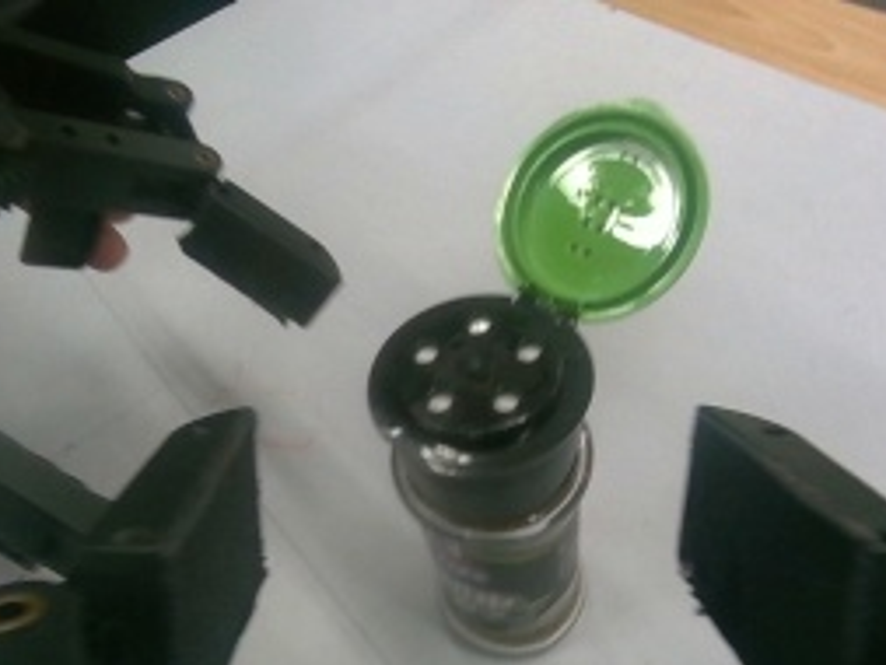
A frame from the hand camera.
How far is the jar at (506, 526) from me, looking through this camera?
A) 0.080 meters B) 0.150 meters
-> B)
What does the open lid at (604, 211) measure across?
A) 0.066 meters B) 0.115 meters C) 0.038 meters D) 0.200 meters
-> C)
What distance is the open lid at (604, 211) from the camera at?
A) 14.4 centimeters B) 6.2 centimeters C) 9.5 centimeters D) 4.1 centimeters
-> A)
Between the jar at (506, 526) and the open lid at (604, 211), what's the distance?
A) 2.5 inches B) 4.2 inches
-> A)
